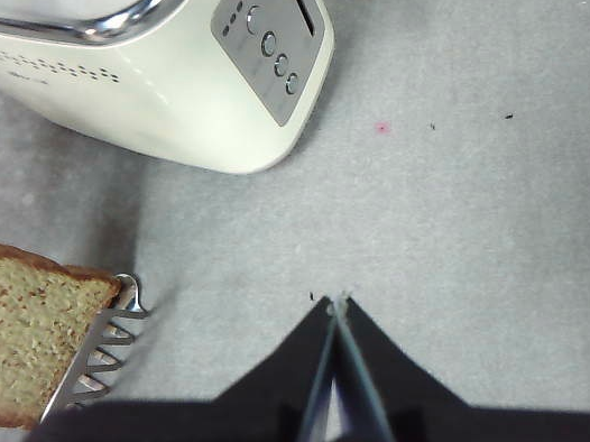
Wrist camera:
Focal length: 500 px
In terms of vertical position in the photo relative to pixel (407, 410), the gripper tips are further up.
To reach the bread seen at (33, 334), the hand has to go left.
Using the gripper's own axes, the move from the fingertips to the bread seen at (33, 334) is 18.9 cm left, 11.1 cm down and 14.4 cm forward.
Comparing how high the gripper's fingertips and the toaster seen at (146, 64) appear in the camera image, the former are lower.
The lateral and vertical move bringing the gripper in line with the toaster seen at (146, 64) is 9.1 cm left and 5.0 cm up.
